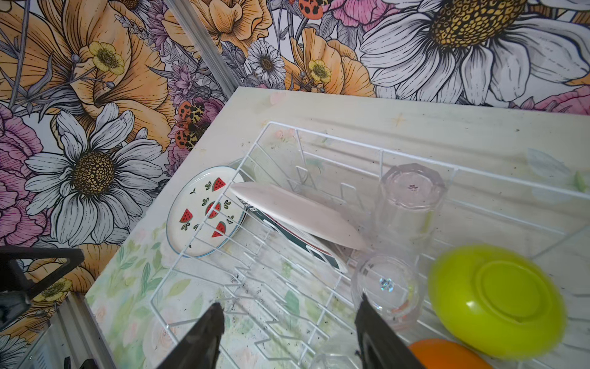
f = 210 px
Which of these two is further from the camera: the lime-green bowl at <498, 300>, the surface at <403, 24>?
The surface at <403, 24>

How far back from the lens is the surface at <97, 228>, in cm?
About 54.9 centimeters

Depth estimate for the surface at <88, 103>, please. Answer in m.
About 0.472 meters

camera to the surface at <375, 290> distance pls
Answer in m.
About 0.207 meters

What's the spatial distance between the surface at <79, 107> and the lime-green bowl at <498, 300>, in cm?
About 76.9 centimeters

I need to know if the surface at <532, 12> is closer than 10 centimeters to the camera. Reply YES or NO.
NO

